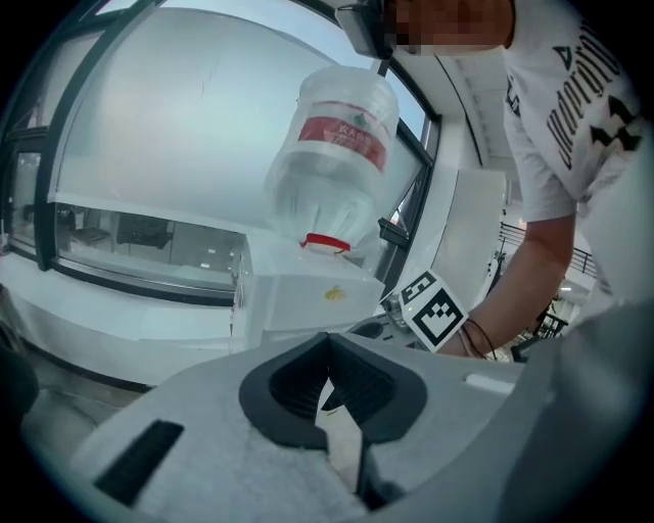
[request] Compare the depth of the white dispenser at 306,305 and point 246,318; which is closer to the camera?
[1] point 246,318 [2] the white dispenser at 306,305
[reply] 1
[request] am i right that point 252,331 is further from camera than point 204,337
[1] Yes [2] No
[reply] 2
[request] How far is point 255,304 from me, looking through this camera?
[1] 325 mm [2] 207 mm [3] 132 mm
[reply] 2
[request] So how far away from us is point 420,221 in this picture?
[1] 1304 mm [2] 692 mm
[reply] 1
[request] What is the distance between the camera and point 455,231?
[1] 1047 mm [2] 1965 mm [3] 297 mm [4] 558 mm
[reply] 1
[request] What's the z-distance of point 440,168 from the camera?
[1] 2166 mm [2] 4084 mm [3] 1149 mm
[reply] 3
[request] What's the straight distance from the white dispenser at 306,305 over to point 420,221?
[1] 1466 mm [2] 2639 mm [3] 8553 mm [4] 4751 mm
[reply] 1
